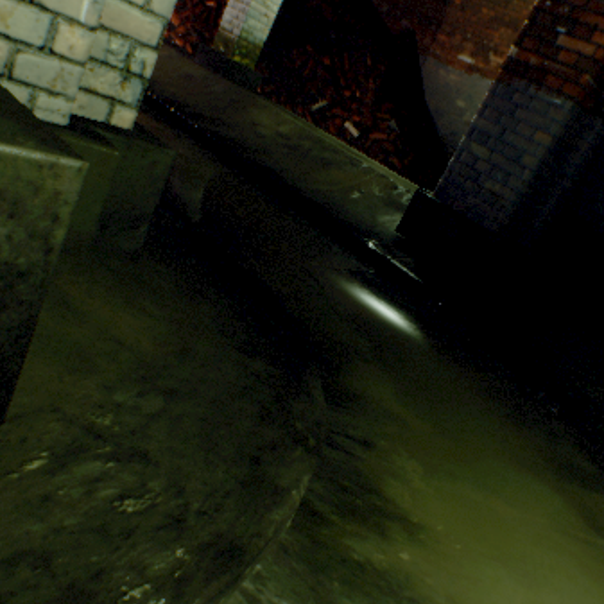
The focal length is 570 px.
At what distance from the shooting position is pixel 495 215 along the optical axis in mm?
4357

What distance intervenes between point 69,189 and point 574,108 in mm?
4111

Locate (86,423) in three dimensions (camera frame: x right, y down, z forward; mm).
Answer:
(-453, 261, 1269)

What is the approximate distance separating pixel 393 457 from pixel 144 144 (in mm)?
1325

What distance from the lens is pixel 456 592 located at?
1504 millimetres

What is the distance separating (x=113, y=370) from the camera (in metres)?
1.45

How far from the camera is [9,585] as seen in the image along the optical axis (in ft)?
3.01

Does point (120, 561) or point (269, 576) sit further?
point (269, 576)

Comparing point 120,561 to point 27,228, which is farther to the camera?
point 120,561

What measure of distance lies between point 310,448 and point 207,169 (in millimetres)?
3463

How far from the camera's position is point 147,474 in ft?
4.05

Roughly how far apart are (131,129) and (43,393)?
3.28ft

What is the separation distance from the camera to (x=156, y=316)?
1775mm

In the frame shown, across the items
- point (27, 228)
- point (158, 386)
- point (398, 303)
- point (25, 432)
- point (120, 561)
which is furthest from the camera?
point (398, 303)

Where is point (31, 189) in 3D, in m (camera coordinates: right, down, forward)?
(-0.42, -0.18, 0.93)

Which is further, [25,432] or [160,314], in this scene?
[160,314]

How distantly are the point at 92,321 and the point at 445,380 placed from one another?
1824 millimetres

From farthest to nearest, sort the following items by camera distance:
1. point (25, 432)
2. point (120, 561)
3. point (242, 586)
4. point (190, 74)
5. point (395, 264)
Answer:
point (190, 74)
point (395, 264)
point (242, 586)
point (25, 432)
point (120, 561)

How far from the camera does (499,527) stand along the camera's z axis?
6.10ft

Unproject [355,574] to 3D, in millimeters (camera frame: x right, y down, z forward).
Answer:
(140, 677, 1416)

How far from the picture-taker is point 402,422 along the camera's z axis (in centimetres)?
224

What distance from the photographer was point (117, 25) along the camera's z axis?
172 cm

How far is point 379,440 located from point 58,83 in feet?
4.86
